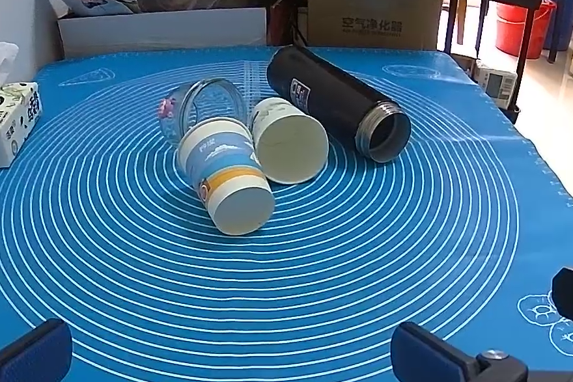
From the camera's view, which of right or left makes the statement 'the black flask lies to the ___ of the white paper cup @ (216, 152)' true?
Right
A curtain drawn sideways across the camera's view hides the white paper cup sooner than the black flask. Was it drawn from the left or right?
Left
